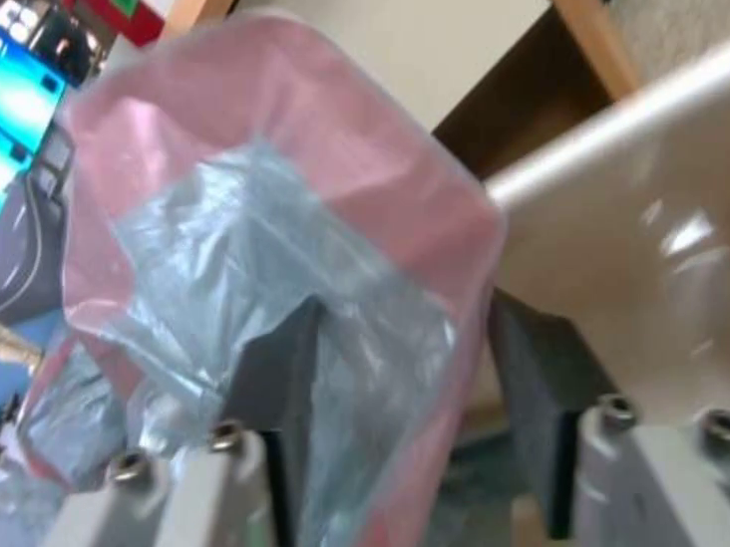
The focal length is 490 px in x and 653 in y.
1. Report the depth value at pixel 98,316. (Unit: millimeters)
Around 138 millimeters
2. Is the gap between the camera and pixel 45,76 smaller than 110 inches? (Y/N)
N
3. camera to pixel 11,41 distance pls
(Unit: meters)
Around 4.703 meters
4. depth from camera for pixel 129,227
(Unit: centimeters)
Around 13.2 centimeters
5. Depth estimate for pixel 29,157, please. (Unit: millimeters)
Around 4891 millimeters
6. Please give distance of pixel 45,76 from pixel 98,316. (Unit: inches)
Around 232.8 inches
